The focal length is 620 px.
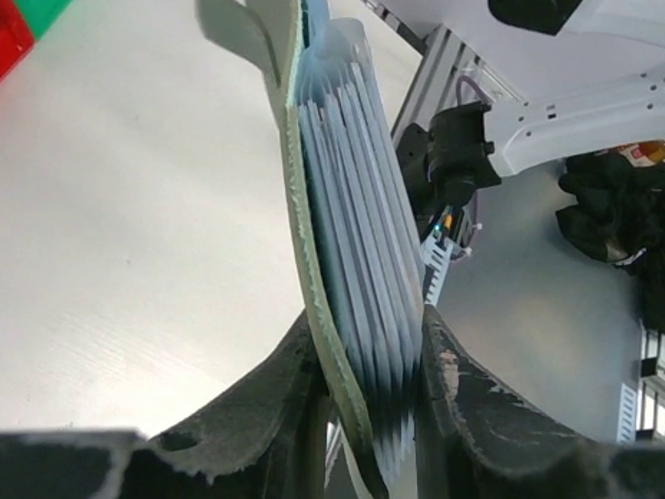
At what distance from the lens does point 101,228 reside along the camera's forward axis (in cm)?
52.7

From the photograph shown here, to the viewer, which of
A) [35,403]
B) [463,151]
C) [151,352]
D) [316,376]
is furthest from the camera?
[463,151]

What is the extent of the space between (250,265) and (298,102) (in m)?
0.49

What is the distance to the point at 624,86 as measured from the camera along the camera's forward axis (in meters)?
0.54

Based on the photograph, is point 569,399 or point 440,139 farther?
point 569,399

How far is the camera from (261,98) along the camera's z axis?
25.98 inches

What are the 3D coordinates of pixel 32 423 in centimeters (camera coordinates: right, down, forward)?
(-21.2, 12.3, 45.8)

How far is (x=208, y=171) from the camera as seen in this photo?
0.60 metres

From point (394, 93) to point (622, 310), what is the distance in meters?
0.47

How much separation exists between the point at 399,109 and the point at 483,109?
181 mm

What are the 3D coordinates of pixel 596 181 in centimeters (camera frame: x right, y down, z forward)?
(38.8, -10.0, 87.9)

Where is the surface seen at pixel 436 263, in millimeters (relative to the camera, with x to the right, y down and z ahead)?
(122, 16, 718)

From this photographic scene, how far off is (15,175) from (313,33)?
453 mm

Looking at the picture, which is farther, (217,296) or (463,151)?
(463,151)

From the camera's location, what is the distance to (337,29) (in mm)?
124

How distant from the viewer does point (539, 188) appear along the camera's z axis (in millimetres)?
881

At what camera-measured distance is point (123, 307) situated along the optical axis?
20.36 inches

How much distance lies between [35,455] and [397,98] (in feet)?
2.57

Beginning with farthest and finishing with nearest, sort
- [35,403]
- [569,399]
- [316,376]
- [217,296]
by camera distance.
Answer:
[569,399] > [217,296] > [35,403] > [316,376]

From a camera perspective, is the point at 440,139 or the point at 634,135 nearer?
the point at 634,135

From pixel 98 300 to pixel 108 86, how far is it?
0.20 metres

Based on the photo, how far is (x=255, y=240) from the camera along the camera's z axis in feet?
1.98

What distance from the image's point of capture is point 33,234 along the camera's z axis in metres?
0.50
